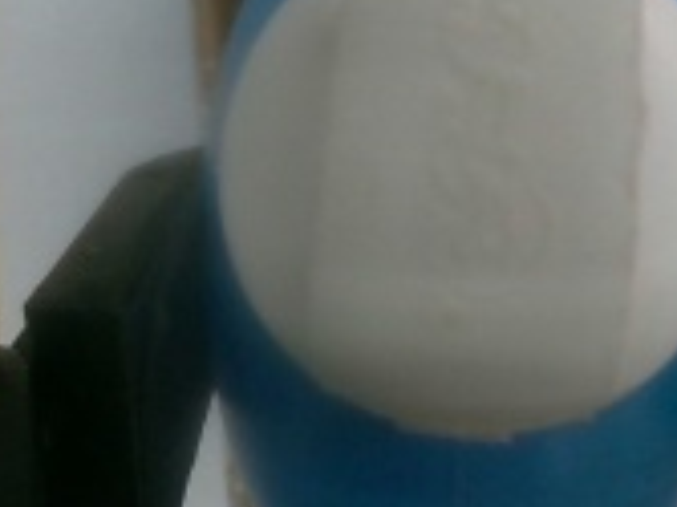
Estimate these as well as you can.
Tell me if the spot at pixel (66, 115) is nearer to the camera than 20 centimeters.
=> No
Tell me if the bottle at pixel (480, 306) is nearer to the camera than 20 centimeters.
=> Yes
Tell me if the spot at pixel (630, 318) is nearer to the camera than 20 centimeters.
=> Yes
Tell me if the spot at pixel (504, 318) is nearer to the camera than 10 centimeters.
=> Yes
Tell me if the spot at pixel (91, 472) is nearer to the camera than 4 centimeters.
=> No
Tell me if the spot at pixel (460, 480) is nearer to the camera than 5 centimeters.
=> No
